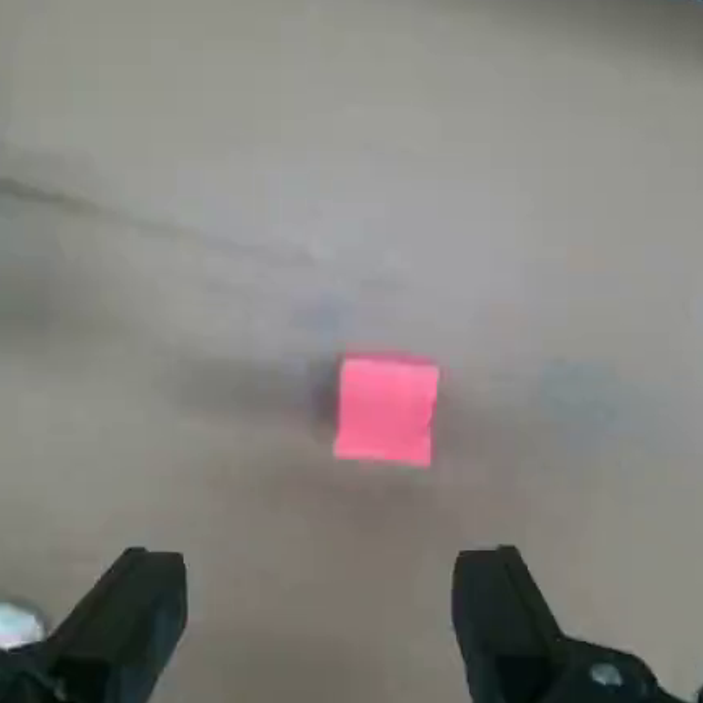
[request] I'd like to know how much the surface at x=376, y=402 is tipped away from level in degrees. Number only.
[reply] 0
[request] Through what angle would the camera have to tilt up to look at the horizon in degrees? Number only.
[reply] 86
